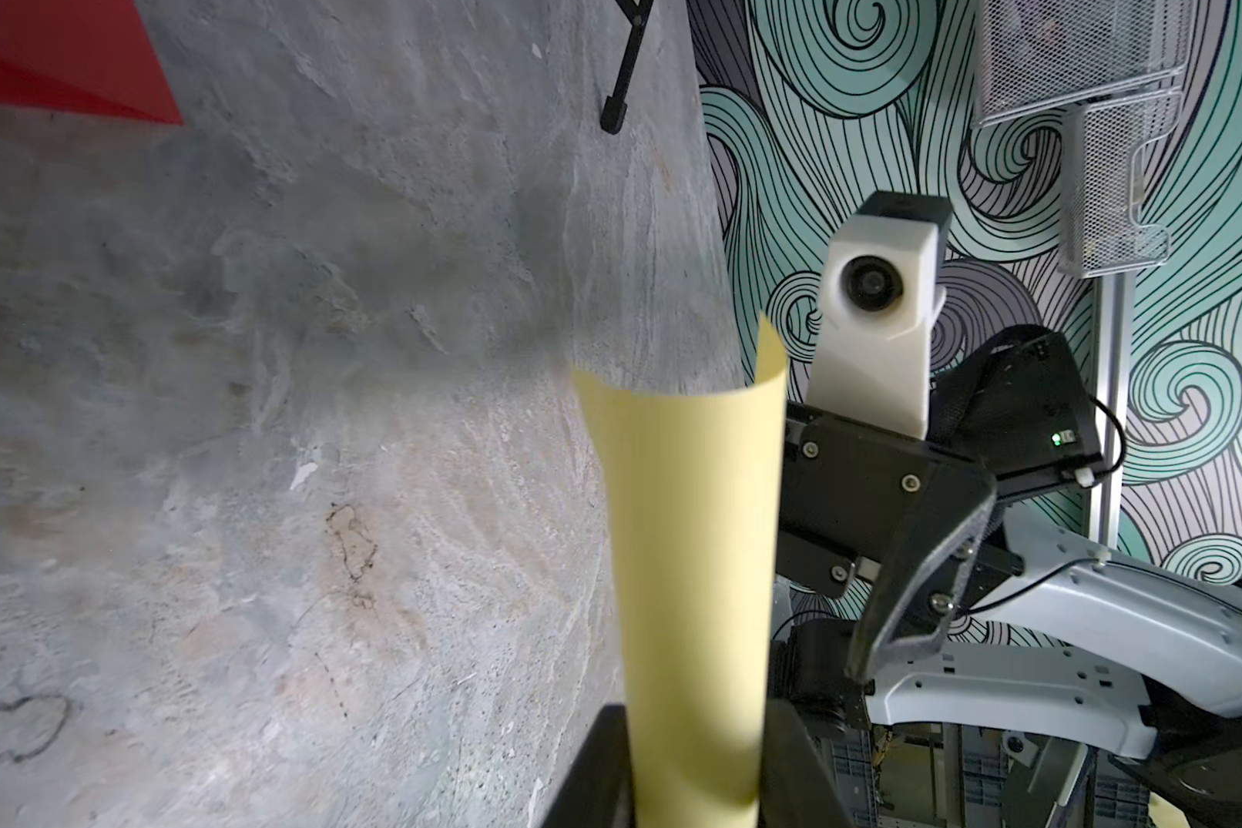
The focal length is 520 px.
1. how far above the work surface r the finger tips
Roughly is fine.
16 centimeters
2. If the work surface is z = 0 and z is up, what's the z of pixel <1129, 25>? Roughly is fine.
39 centimeters
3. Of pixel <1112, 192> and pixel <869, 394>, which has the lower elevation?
pixel <869, 394>
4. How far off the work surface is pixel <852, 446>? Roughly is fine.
18 centimeters
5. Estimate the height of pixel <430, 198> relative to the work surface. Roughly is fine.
0 centimeters
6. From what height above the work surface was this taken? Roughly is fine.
21 centimeters
